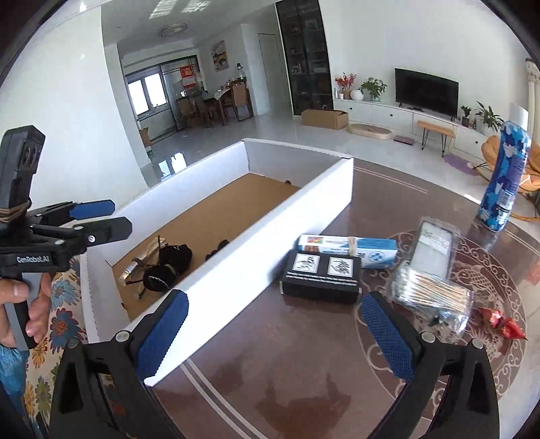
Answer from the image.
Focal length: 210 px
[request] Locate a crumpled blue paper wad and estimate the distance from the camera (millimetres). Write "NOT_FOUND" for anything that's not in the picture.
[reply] NOT_FOUND
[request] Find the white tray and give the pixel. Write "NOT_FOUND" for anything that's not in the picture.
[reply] column 270, row 233
